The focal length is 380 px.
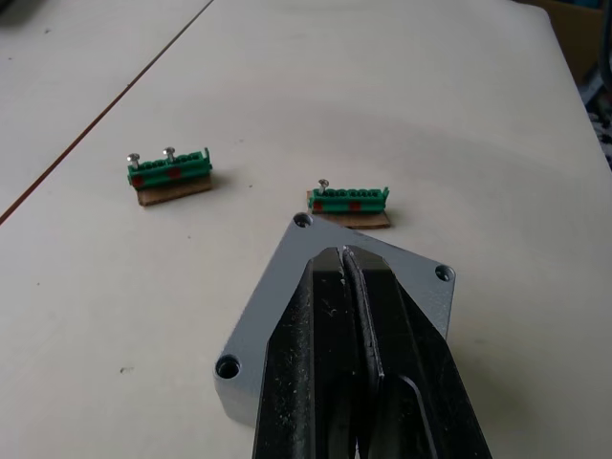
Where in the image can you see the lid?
(287, 286)

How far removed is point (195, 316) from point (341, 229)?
8.8cm

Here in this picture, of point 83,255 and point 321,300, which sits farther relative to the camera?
point 83,255

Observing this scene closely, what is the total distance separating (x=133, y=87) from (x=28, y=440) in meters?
0.244

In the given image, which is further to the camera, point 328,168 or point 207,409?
point 328,168

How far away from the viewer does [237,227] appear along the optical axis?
22.5cm

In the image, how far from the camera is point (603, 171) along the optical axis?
0.990 ft

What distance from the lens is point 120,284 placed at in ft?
0.635

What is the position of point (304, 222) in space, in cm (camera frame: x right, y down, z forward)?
(-0.1, -0.3, 16.8)

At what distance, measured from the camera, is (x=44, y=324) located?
176mm

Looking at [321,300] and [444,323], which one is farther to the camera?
[444,323]

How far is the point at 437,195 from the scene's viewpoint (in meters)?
0.261

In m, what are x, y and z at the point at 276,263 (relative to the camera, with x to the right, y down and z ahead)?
(-0.012, 0.014, 0.149)

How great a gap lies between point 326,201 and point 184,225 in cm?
8.6

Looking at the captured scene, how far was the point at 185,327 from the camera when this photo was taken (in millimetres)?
184

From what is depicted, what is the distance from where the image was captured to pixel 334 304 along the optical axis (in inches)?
2.69

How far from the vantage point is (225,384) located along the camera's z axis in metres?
0.122

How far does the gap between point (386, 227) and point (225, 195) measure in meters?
0.104
